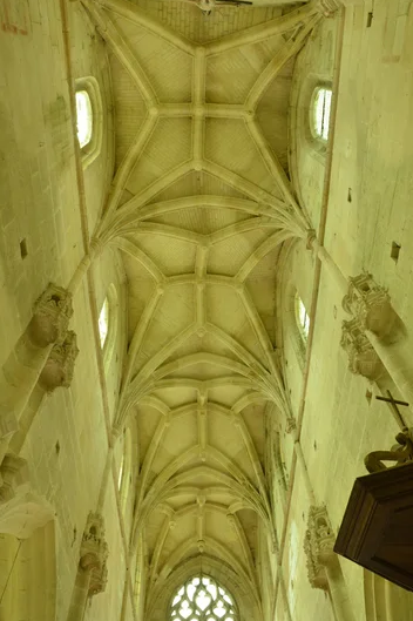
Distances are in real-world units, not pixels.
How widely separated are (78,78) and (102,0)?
170cm

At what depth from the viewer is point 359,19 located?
29.2ft

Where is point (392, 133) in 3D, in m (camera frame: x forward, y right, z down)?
(7.68, 2.50, -2.39)

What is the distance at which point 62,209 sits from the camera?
9.66 meters

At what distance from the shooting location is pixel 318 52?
11765mm

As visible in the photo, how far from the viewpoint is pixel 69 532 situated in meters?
9.21

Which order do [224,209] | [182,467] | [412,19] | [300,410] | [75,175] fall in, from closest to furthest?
[412,19], [75,175], [300,410], [224,209], [182,467]

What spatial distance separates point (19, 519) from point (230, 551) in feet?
47.9

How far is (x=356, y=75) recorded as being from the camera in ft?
29.8

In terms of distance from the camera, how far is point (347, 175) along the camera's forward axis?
9.79 metres

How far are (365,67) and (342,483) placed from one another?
667 cm

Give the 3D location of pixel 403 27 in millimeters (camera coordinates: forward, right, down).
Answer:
(7209, 2487, -3579)

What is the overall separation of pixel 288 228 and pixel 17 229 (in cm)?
729

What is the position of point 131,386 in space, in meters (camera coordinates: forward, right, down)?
(15.03, -1.97, 2.01)

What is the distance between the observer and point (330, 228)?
10863mm

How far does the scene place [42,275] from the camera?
8.51 m

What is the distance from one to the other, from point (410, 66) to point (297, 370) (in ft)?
27.2

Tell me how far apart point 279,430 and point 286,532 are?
3.26m

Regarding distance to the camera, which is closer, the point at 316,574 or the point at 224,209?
the point at 316,574

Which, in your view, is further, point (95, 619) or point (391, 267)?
point (95, 619)

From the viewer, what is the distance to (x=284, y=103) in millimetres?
14053

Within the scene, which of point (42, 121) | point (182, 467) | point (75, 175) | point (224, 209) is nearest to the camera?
point (42, 121)

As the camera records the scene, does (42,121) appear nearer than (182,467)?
Yes
